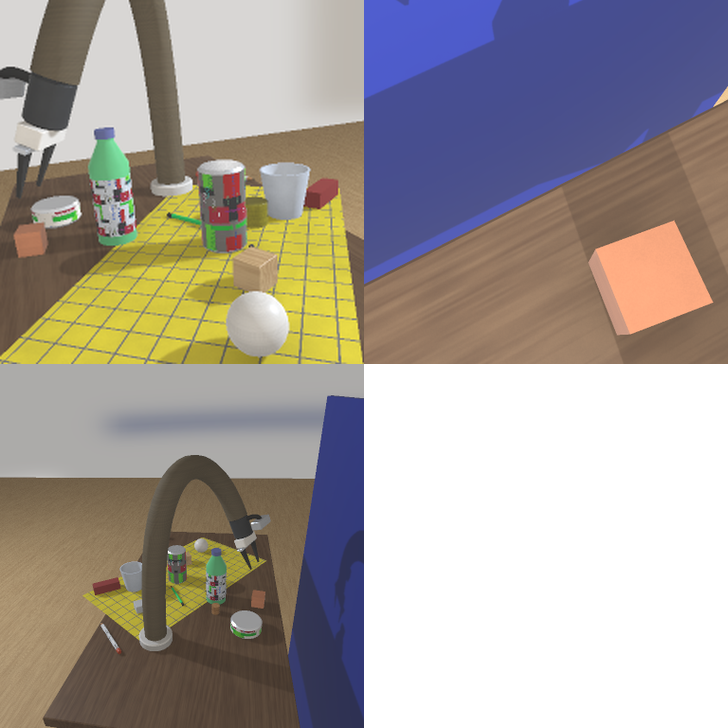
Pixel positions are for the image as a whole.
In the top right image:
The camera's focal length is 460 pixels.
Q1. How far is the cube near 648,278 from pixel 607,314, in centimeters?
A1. about 4.2cm

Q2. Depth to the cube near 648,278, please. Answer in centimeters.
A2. about 19.8cm

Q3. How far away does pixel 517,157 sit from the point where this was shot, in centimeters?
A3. about 65.8cm

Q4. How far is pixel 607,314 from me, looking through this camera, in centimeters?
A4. about 22.9cm

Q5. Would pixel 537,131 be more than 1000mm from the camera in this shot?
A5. no

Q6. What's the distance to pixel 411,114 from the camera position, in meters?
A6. about 0.431m

